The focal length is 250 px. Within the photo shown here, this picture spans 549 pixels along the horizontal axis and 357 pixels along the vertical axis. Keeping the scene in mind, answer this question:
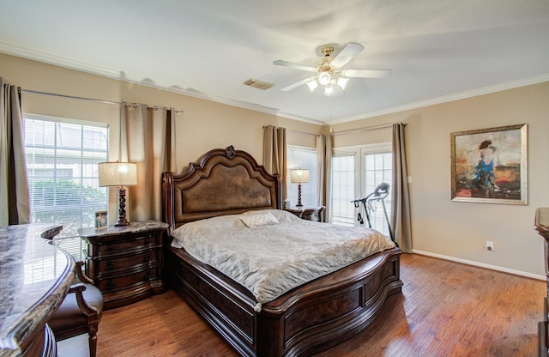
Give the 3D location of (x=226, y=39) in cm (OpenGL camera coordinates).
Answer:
(-49, 139, -248)

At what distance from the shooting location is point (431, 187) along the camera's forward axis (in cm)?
445

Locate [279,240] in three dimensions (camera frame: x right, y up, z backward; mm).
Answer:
(53, -701, -2779)

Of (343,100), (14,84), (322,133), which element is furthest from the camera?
(322,133)

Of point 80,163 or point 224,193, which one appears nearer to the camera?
point 80,163

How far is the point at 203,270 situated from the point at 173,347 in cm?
65

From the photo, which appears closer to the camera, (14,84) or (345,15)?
(345,15)

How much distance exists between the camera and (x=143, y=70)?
10.4 ft

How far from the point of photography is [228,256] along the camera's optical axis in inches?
90.4

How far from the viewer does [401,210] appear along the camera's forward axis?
4.64 metres

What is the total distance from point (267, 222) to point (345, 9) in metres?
2.71

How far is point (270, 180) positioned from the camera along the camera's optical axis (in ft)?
15.4

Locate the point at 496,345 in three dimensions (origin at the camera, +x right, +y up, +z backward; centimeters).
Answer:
(190, -143, -211)

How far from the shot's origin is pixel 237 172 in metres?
4.23

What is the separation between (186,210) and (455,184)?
4.39 metres

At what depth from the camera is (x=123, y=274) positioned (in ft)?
9.20

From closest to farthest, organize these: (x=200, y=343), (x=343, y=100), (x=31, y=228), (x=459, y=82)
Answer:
(x=31, y=228)
(x=200, y=343)
(x=459, y=82)
(x=343, y=100)

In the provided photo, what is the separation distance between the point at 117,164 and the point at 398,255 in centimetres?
353

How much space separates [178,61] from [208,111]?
1233 millimetres

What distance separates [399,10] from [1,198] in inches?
161

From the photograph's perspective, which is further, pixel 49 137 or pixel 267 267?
pixel 49 137

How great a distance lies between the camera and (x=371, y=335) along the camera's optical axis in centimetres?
225

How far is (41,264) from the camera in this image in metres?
0.94
